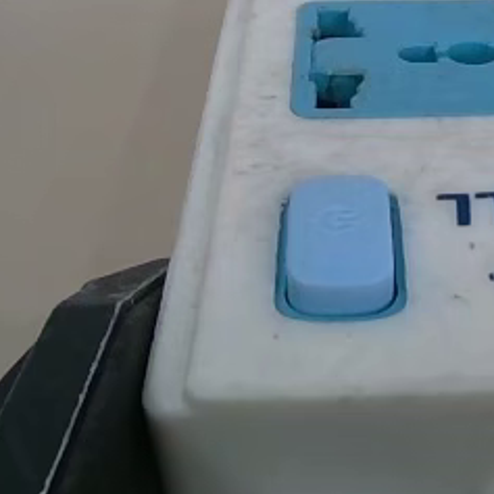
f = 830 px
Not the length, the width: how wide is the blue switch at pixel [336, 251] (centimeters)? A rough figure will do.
Roughly 1 cm.

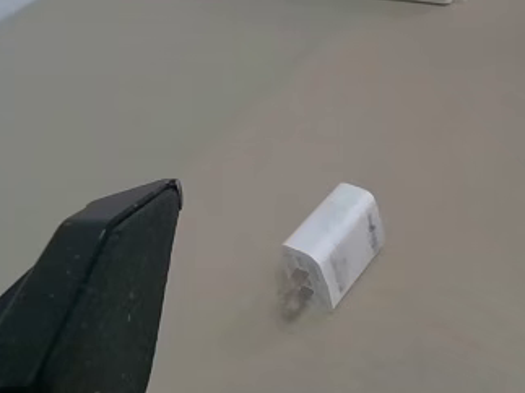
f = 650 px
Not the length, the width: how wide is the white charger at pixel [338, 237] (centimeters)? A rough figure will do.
Roughly 5 cm.

